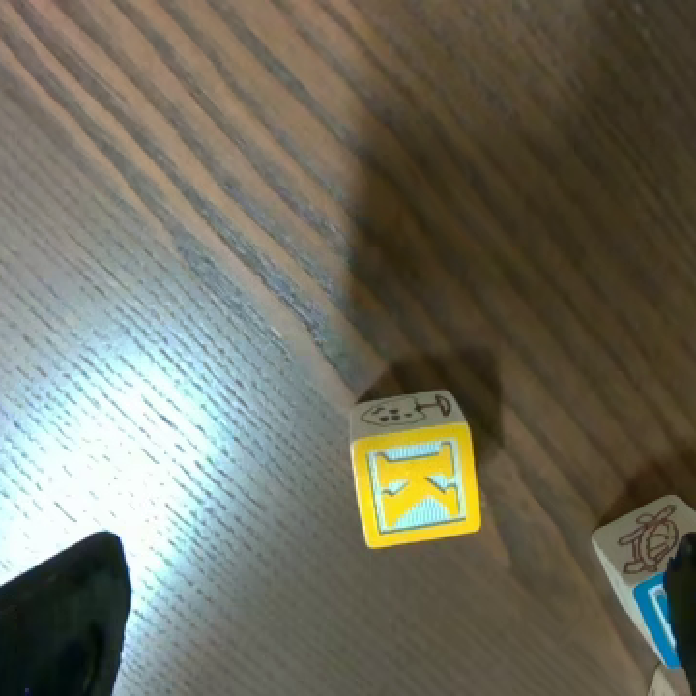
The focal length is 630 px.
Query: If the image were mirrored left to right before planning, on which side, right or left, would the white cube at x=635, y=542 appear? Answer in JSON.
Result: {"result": "left"}
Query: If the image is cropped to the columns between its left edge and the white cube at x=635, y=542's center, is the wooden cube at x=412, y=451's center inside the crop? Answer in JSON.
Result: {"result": "yes"}
